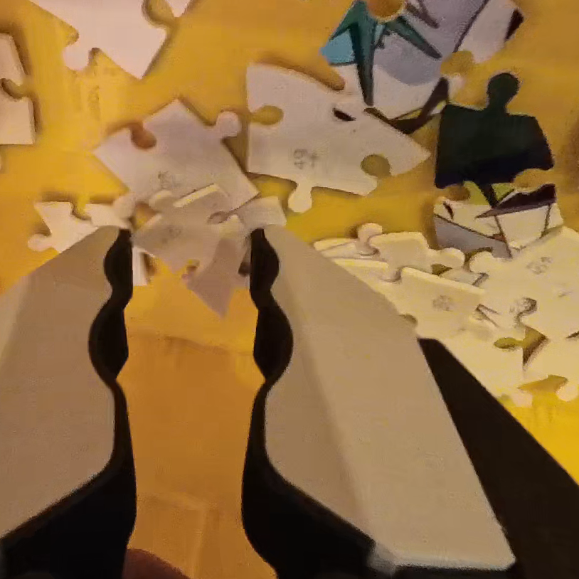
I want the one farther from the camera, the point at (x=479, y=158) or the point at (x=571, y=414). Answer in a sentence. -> Of the point at (x=479, y=158) and the point at (x=571, y=414), the more remote from the camera is the point at (x=571, y=414).
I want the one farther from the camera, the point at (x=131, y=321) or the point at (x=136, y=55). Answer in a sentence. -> Of the point at (x=131, y=321) and the point at (x=136, y=55), the more remote from the camera is the point at (x=131, y=321).
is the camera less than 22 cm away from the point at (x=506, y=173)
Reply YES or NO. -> YES
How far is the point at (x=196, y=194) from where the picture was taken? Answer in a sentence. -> From the lens, the point at (x=196, y=194) is about 13 cm away.
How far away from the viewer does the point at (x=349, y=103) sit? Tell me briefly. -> The camera depth at the point at (x=349, y=103) is 11 cm.
